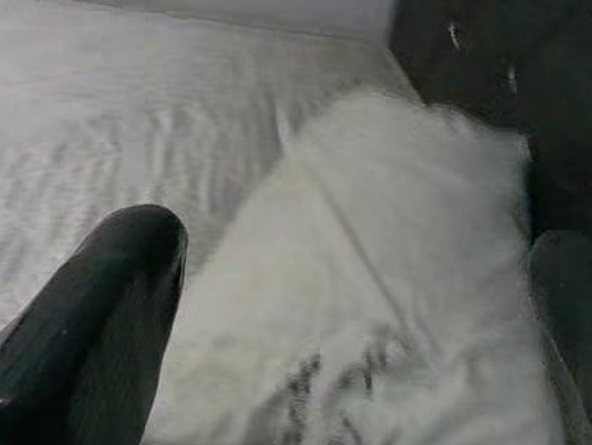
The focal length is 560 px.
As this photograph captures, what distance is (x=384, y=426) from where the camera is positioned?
0.385 meters

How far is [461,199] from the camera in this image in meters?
0.549

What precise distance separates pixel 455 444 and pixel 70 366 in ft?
1.188

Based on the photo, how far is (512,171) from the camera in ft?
2.181

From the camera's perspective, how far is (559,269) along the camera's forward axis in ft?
0.308

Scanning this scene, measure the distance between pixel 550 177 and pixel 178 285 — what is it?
73.5cm

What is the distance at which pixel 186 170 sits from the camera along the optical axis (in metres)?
0.821

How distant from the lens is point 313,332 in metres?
0.421

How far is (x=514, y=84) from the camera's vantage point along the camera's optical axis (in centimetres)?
83.0

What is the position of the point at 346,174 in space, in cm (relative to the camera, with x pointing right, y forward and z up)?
(5.3, 56.9, 4.9)

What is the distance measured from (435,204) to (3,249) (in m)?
0.467

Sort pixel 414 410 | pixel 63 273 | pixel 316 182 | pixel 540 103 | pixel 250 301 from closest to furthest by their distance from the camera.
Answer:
pixel 63 273
pixel 414 410
pixel 250 301
pixel 316 182
pixel 540 103

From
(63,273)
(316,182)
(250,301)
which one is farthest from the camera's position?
(316,182)

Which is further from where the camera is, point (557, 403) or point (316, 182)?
point (316, 182)

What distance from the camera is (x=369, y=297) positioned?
0.433m

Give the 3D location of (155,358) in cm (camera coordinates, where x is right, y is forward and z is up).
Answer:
(-2.2, 9.0, -2.2)

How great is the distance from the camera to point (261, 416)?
1.331ft

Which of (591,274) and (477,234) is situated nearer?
(591,274)

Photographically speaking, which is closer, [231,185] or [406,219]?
[406,219]

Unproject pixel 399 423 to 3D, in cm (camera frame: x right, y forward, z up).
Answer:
(7.2, 38.3, -13.8)

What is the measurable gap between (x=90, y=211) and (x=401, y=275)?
43.0 cm

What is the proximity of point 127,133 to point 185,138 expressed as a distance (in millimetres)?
88

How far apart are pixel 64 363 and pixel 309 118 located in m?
0.993
